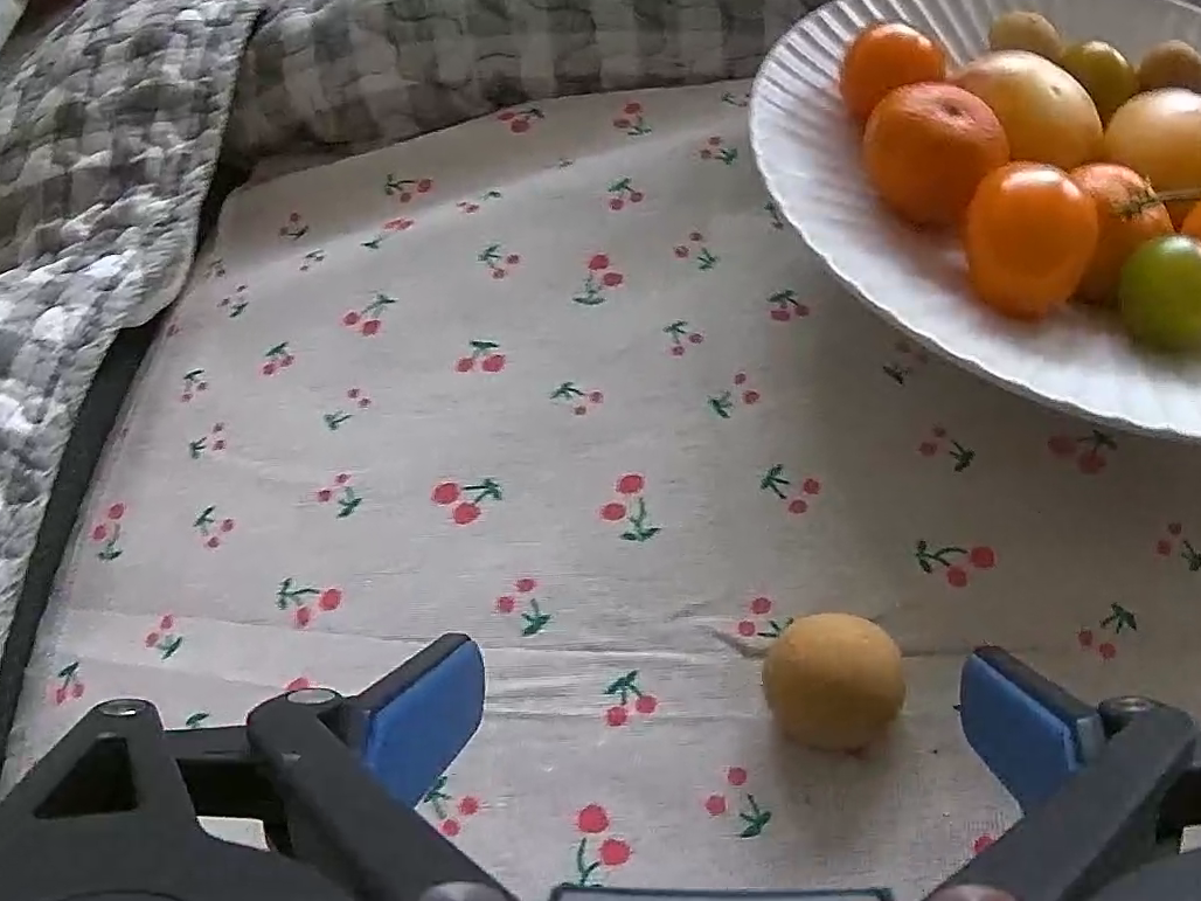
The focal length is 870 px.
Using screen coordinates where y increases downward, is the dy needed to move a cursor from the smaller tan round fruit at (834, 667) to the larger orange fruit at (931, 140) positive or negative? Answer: negative
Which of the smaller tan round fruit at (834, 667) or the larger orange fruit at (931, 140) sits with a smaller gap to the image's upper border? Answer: the larger orange fruit
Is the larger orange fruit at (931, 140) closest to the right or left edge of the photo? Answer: right
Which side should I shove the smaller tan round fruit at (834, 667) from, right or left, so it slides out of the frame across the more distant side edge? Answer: right
